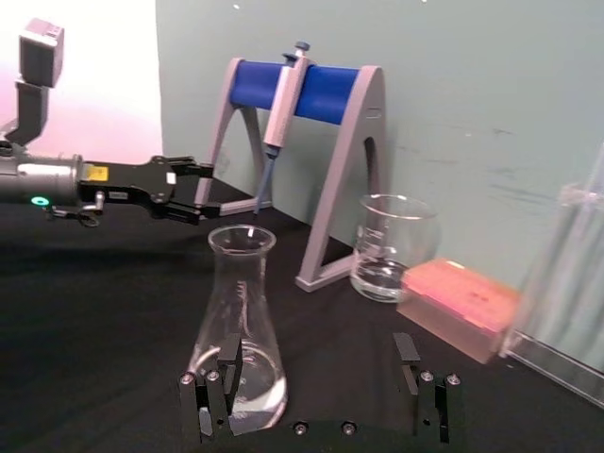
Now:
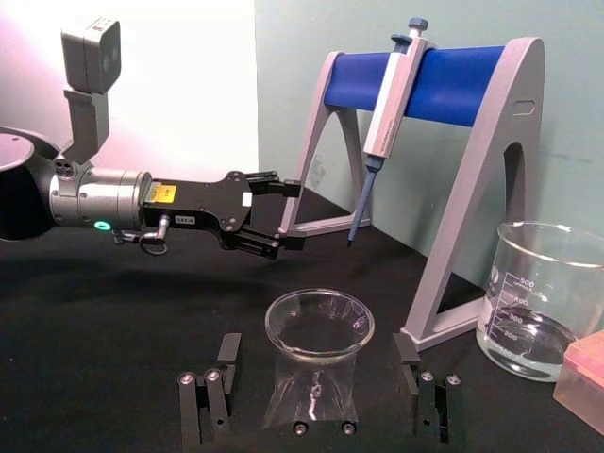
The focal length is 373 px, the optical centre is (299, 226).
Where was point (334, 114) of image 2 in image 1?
[238, 111]
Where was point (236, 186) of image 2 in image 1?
[160, 168]
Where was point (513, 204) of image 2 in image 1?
[372, 182]
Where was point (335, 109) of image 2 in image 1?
[239, 107]
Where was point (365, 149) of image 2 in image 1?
[265, 140]
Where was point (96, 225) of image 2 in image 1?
[34, 200]
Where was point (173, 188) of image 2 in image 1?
[105, 169]
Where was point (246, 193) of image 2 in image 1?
[170, 174]
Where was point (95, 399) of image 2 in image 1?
[48, 345]
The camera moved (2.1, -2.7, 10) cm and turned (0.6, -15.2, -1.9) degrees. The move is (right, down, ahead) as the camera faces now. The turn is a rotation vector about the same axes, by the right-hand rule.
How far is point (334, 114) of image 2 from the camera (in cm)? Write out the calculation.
Match in image 1: (238, 111)
Lens distortion: small
Corrected for the turn = (238, 111) rotated by (-0.6, 15.2, 1.9) degrees = (341, 116)
Shift in x = 341 - 334 = 7 px, too small to triangulate
Estimated depth ≈ 69.7 cm
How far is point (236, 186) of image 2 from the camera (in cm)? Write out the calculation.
Match in image 1: (160, 168)
Lens distortion: small
Corrected for the turn = (160, 168) rotated by (-0.6, 15.2, 1.9) degrees = (267, 173)
Shift in x = 267 - 236 = 31 px
Pixels from centre = 267 - 299 = -32 px
Depth = (focal length * move right - pixels from centre * move ahead) / shift = (373 * 2.1 - (-32) * 10) / 31 = (783.3 - (-320)) / 31 = 1103.3 / 31 = 35.6 cm
